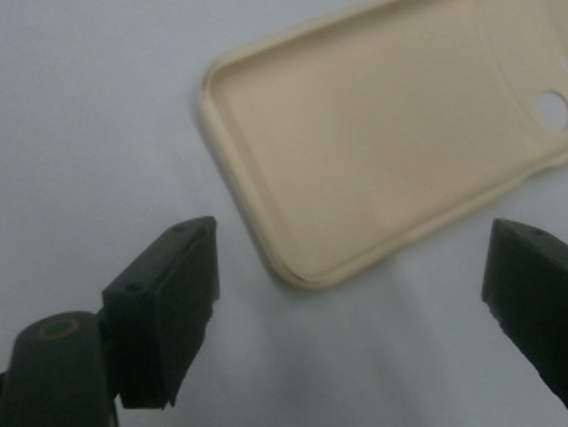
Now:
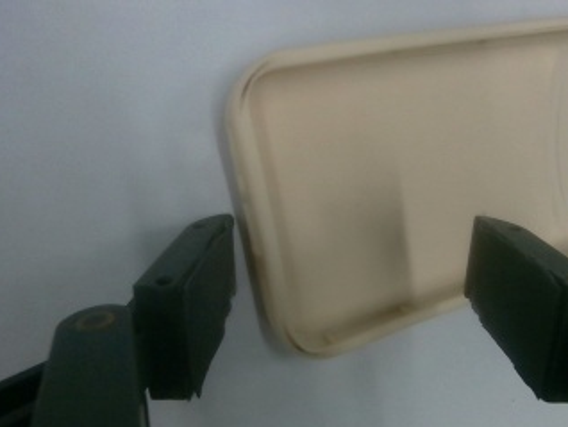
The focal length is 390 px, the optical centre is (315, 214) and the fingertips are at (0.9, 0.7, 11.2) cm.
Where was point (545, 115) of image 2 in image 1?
[480, 52]
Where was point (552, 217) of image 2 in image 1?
[526, 135]
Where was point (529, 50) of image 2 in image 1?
[441, 6]
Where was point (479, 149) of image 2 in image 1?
[425, 95]
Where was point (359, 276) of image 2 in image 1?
[344, 219]
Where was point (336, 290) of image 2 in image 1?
[327, 235]
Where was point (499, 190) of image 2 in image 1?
[458, 124]
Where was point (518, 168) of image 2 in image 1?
[471, 101]
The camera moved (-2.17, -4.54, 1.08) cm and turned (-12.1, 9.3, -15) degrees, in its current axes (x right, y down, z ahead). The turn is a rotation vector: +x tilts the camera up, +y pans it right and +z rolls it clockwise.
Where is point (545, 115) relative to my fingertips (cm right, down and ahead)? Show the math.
In image 1: (480, 52)
Lens distortion: small
Without the rotation = (480, 52) rotated by (12.1, -9.3, 15) degrees = (470, 5)
Parallax in y = 5 - 115 = -110 px
Pixels from centre = 5 - 214 = -209 px
Depth = (focal length × move down - pixels from centre × move ahead) / parallax = (390 × (-4.54) - (-209) × 1.08) / (-110) = (-1770.6 - (-225.72)) / (-110) = -1544.88 / (-110) = 14.0 cm
Right of the camera = (x - centre x) × depth / focal length = (545 - 315) × 14.0 / 390 = 8.3 cm
Down from the camera = (y - centre y) × depth / focal length = (115 - 214) × 14.0 / 390 = -3.6 cm
Offset = (right, down, depth) - fingertips = (8.3, -3.6, 14.0) - (0.9, 0.7, 11.2) = (7.4, -4.3, 2.8) cm
Is that point where the fingertips would close? no
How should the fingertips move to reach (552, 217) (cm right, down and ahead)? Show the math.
In image 1: (526, 135)
Lens distortion: small
Without the rotation = (526, 135) rotated by (12.1, -9.3, 15) degrees = (482, 104)
Parallax in y = 104 - 217 = -113 px
Pixels from centre = 104 - 214 = -110 px
Depth = (focal length × move down - pixels from centre × move ahead) / parallax = (390 × (-4.54) - (-110) × 1.08) / (-113) = (-1770.6 - (-118.8)) / (-113) = -1651.8 / (-113) = 14.6 cm
Right of the camera = (x - centre x) × depth / focal length = (552 - 315) × 14.6 / 390 = 8.9 cm
Down from the camera = (y - centre y) × depth / focal length = (217 - 214) × 14.6 / 390 = 0.1 cm
Offset = (right, down, depth) - fingertips = (8.9, 0.1, 14.6) - (0.9, 0.7, 11.2) = (8.0, -0.6, 3.4) cm
Is that point where the fingertips would close? no
